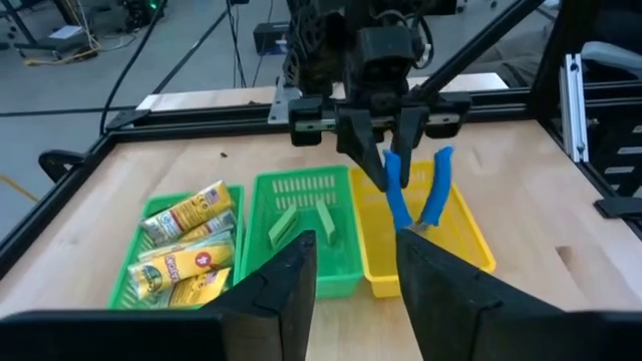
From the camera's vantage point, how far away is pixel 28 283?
0.37 m

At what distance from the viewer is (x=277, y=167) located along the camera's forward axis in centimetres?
49.4

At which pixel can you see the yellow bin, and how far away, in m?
(470, 241), 0.315 m

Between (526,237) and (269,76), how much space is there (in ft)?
9.09

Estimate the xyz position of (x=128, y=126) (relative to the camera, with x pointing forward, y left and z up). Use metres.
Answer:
(0.588, 0.355, 0.104)

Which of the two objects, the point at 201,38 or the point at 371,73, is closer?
the point at 371,73

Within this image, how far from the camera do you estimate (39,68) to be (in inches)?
137.56

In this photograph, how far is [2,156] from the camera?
2.25 metres

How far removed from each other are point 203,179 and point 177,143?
0.13m

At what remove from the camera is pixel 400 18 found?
0.985 feet

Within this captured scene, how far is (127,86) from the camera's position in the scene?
2.94 metres

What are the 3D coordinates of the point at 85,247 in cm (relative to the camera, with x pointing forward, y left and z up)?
(40.8, 30.2, -8.0)

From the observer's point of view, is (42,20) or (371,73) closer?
(371,73)

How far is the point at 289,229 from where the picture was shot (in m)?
0.39

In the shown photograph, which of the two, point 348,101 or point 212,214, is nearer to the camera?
point 348,101

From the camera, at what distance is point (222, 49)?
132.28 inches

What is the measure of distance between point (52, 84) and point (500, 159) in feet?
13.31

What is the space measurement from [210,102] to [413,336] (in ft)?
1.83
